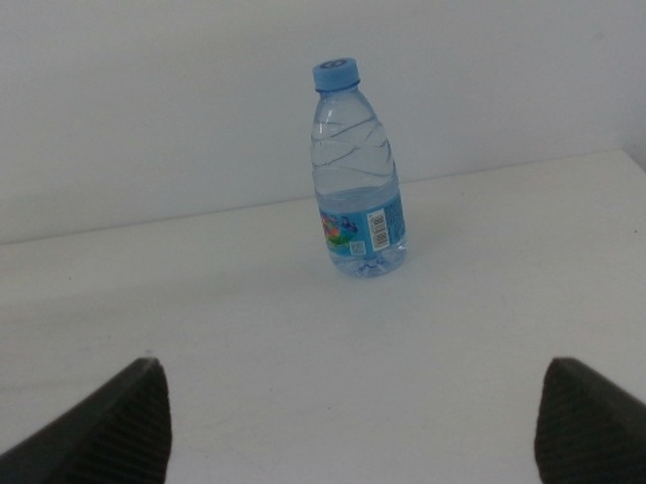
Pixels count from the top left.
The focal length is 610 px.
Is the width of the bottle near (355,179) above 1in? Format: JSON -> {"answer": true}
